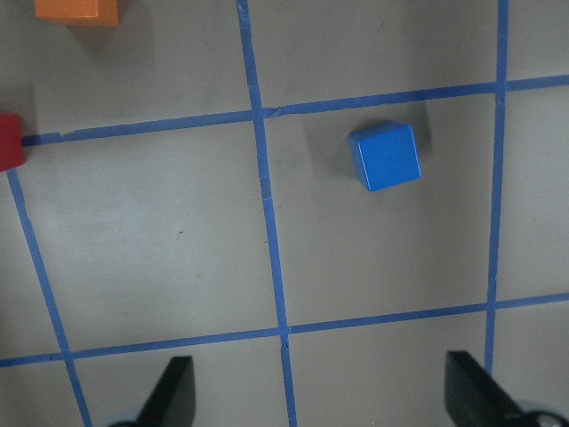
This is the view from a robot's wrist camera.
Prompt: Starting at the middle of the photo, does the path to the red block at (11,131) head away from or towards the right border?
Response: away from

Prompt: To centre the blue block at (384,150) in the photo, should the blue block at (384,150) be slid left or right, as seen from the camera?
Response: left

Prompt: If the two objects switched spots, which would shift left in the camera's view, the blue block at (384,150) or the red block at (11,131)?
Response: the blue block

